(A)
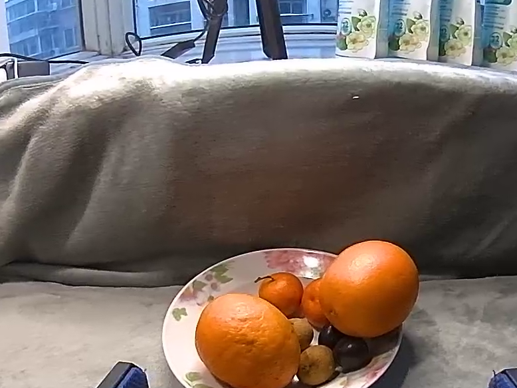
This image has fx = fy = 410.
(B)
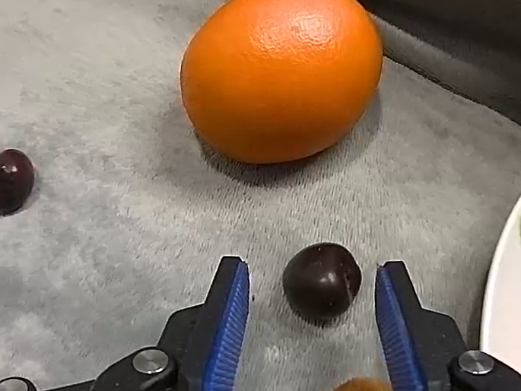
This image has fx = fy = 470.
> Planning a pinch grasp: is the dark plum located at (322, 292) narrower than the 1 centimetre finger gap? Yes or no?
No.
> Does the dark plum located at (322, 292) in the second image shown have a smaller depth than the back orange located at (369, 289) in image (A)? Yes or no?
Yes.
